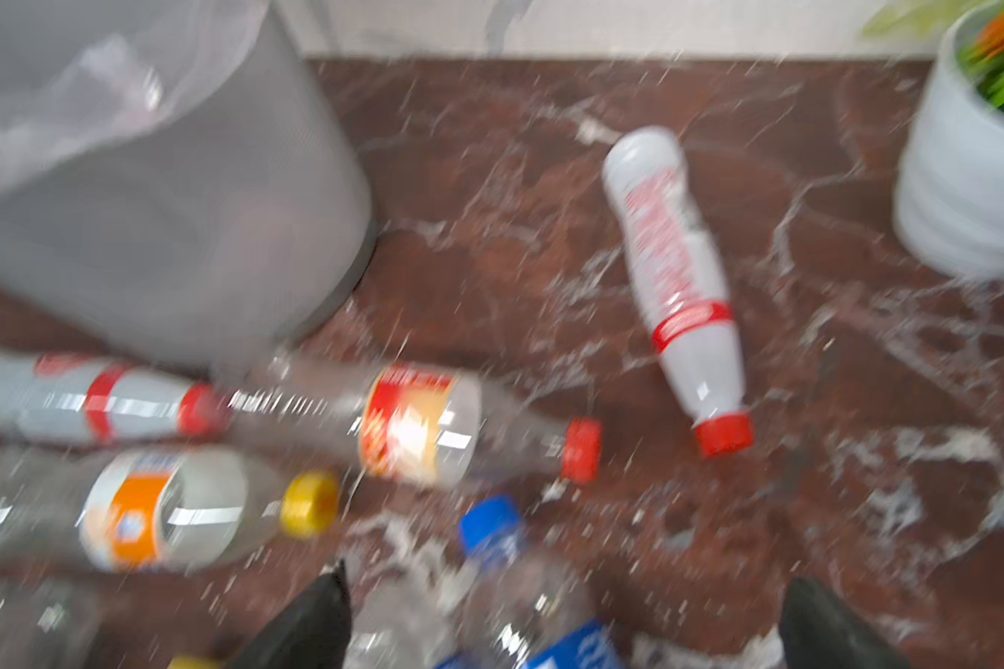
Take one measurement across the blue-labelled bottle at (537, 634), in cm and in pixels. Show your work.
Actual size ~ 5.7 cm
Edges: (474, 662), (594, 610)
Apparent size = sqrt((594 - 474)**2 + (662 - 610)**2) = 131 px
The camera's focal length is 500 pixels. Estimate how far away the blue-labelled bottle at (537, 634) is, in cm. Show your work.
Distance = focal length * actual size / apparent size = 500 * 5.7 / 131 = 21.8 cm
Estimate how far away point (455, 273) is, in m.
0.392
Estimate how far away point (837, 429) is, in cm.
29.5
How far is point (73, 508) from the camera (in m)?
0.278
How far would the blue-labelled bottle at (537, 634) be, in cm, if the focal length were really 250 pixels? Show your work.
Distance = focal length * actual size / apparent size = 250 * 5.7 / 131 = 10.9 cm
